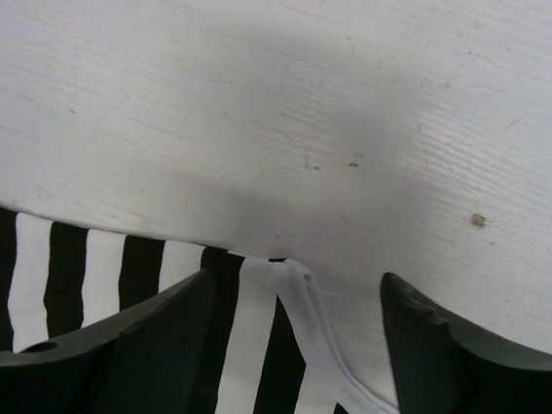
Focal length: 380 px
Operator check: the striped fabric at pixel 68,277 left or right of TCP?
It's left for the striped fabric at pixel 68,277.
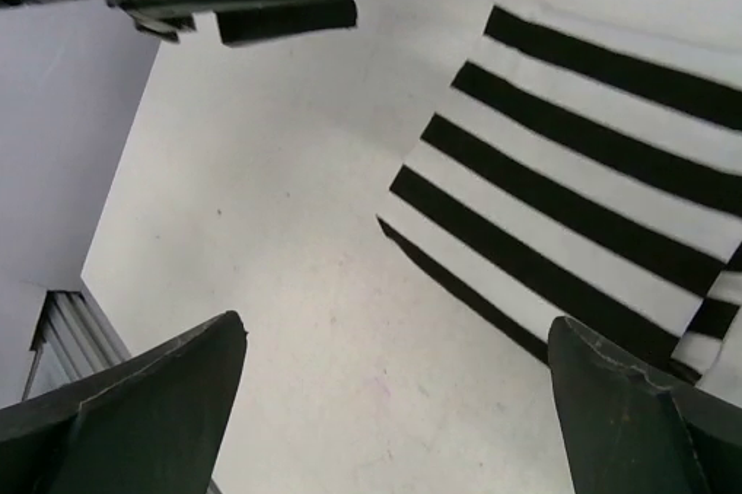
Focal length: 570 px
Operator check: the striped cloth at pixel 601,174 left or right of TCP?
It's right for the striped cloth at pixel 601,174.
